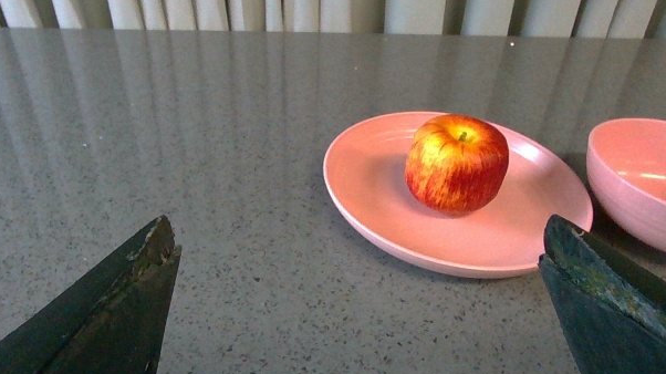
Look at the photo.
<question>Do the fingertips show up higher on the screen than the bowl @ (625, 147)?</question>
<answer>Nope.</answer>
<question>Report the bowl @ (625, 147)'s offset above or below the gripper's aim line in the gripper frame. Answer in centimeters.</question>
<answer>The up/down move of the end effector in its own frame that lines it up with the bowl @ (625, 147) is 12.4 cm down.</answer>
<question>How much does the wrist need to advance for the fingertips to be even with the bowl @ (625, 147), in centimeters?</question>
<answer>Still 22.6 cm.</answer>
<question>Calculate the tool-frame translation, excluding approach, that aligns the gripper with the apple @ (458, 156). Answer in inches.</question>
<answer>Move 3.5 in to the right and 3.7 in down.</answer>
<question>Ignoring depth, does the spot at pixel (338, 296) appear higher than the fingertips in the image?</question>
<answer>Nope.</answer>
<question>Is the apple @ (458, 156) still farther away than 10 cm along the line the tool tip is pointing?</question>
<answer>Yep</answer>
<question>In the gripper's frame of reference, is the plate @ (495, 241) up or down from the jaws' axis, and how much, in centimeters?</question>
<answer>Shift 15.3 cm down.</answer>
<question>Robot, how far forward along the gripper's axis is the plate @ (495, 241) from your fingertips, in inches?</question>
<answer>5.9 in in the pointing direction.</answer>
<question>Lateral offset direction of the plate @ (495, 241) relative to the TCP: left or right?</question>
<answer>I'd say right.</answer>
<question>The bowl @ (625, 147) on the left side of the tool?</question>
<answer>Nope</answer>
